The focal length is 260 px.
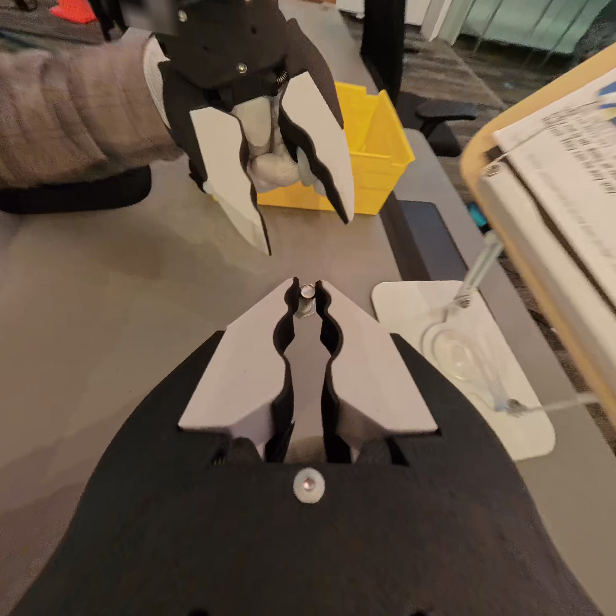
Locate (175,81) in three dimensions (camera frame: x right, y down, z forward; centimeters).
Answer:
(-7.7, -13.3, 15.1)

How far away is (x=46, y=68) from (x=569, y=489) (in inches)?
24.28

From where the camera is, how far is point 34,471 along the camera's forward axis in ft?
0.685

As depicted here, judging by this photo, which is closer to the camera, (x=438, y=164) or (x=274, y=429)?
(x=274, y=429)

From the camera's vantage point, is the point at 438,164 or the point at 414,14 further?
the point at 414,14

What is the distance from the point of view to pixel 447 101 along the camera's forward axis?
1013 mm

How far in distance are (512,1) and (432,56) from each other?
4.425ft

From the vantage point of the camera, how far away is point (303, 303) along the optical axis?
146mm

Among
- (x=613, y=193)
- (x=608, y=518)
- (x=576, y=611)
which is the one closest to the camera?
(x=576, y=611)

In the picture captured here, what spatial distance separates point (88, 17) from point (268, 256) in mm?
3748

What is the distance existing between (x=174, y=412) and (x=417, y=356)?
0.243ft

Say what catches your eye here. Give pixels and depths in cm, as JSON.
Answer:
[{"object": "bolt", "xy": [306, 300], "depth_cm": 14.1}, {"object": "yellow bin", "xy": [376, 160], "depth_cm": 34.3}, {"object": "tilted paper board", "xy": [550, 166], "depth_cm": 19.5}]

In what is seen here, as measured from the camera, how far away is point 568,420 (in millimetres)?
300

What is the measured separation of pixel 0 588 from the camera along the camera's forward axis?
0.176 m

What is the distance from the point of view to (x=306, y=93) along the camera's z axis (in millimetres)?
159

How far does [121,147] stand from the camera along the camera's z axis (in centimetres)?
24.1

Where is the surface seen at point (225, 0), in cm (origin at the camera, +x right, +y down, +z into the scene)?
(-4.8, -17.8, 14.9)

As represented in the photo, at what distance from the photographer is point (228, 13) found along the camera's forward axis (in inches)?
5.89
